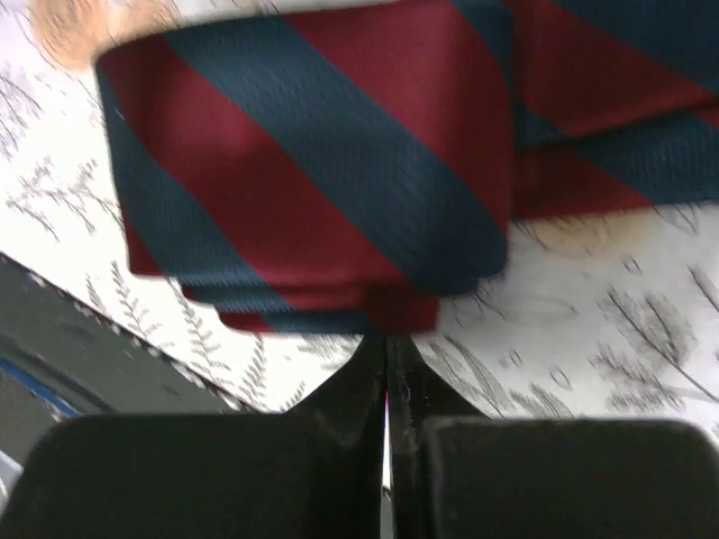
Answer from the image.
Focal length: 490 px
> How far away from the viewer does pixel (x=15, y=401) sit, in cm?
26.2 cm.
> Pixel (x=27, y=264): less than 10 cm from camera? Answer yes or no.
No.
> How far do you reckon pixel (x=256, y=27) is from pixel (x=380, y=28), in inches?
1.0 in.
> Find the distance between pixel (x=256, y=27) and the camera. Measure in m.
0.098 m.
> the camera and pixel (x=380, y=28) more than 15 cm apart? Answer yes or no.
No.
